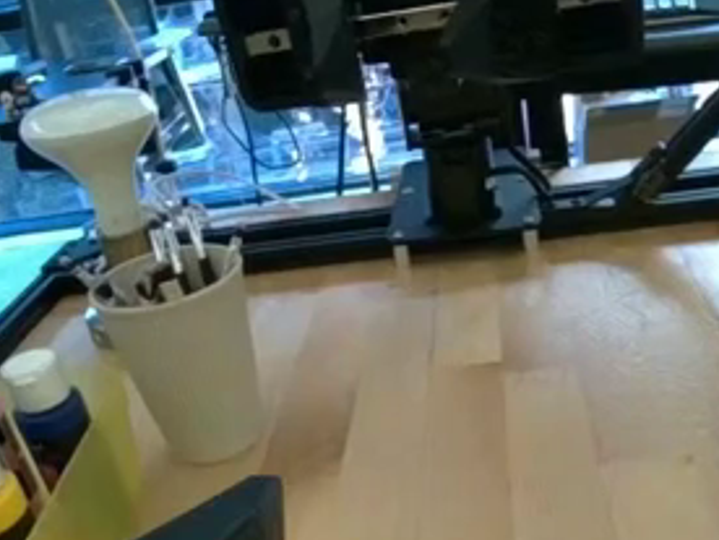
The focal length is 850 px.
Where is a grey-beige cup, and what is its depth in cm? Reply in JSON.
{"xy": [181, 343], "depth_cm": 44.3}
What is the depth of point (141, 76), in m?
2.148
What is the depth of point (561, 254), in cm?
67.7
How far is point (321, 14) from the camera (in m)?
0.341
